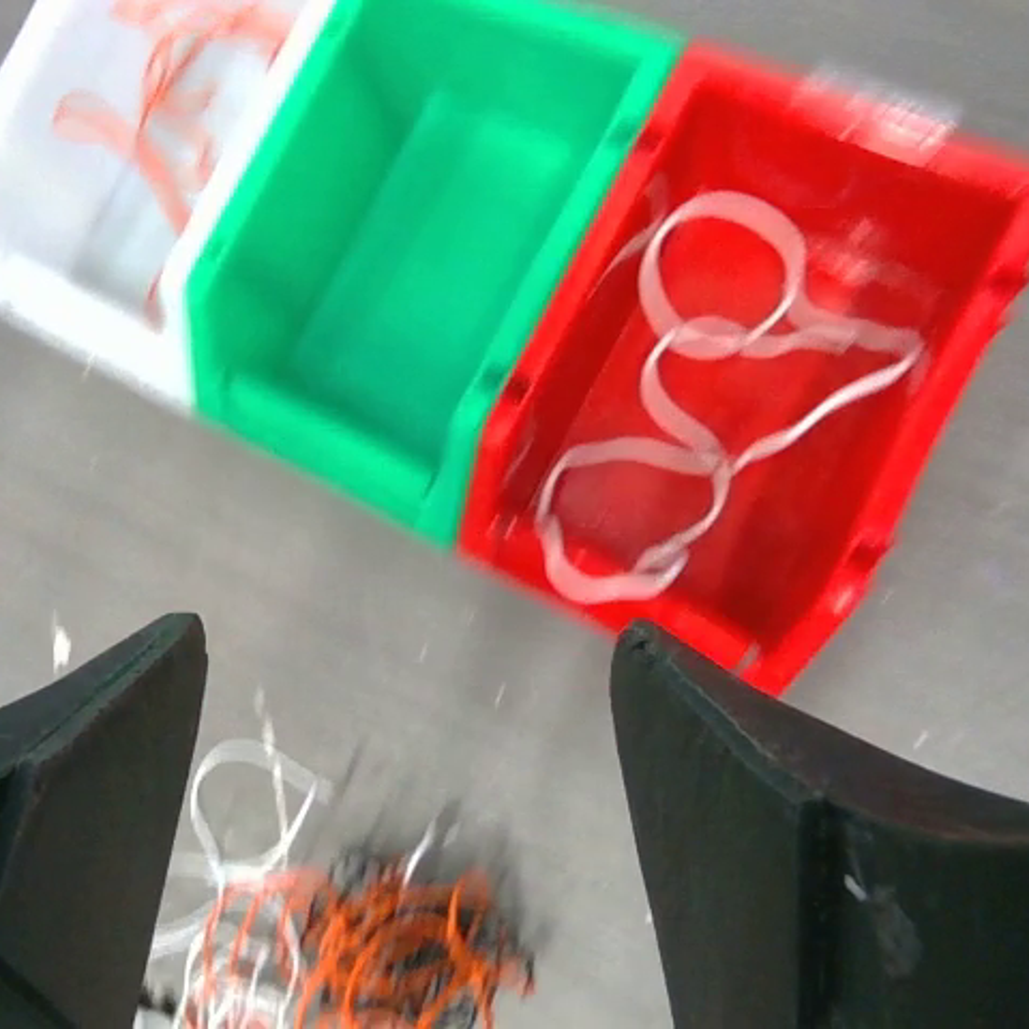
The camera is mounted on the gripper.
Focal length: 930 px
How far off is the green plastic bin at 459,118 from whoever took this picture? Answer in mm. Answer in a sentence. The camera is separated from the green plastic bin at 459,118 by 391 mm.
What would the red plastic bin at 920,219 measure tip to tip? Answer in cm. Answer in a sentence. A ruler laid along the red plastic bin at 920,219 would read about 18.1 cm.
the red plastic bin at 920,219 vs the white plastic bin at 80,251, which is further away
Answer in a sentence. Of the pair the red plastic bin at 920,219 and the white plastic bin at 80,251, the one farther out is the white plastic bin.
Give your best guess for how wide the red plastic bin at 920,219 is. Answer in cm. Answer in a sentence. The estimated width of the red plastic bin at 920,219 is 11.8 cm.
